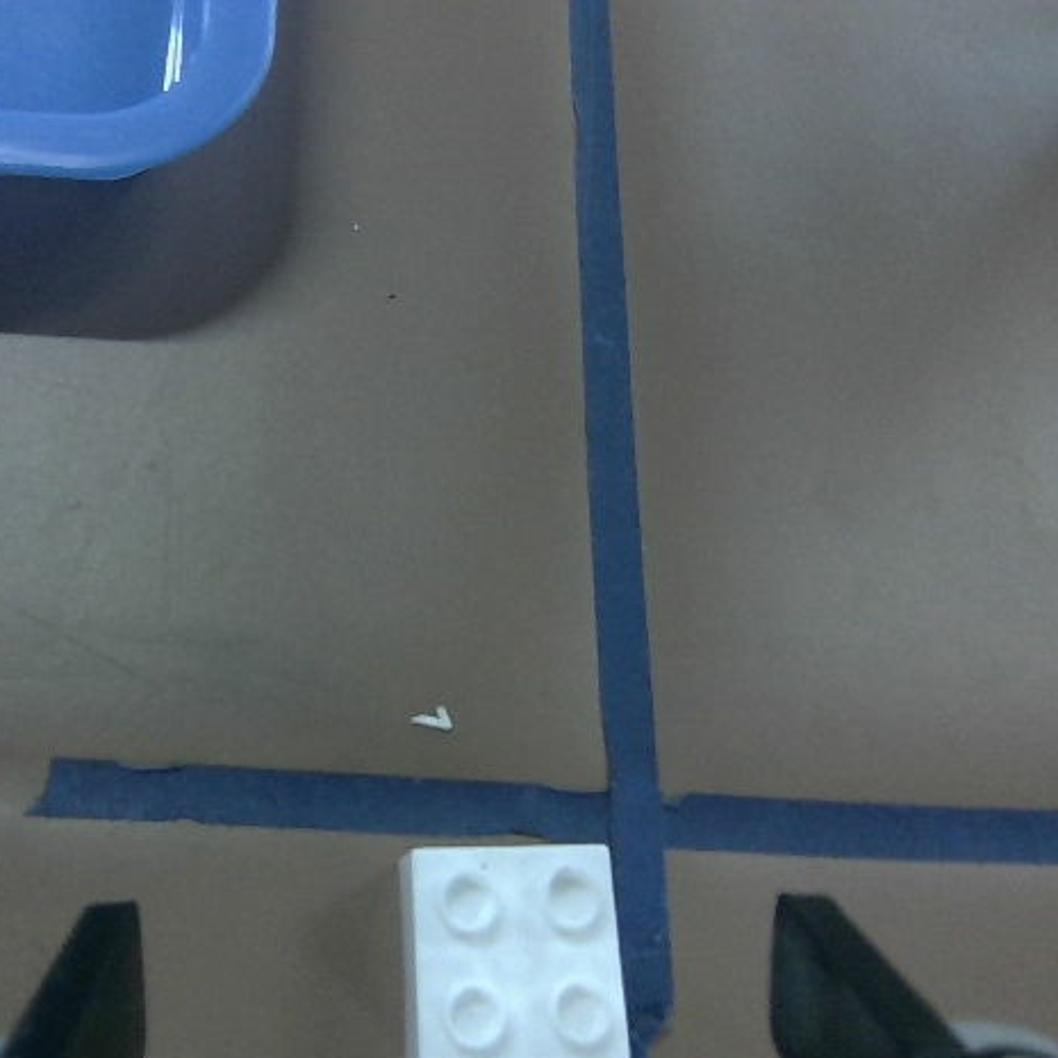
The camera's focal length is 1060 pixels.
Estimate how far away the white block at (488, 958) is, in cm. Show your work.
True size ≈ 3.2 cm
Endpoints: (406, 962), (617, 953)
Apparent size = √((617 − 406)² + (962 − 953)²) = 211 px
Distance = focal length × true size ÷ apparent size = 1060 × 3.2 ÷ 211 = 16.1 cm
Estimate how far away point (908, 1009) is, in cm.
11.4
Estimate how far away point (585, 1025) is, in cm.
15.8
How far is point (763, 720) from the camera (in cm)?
20.1
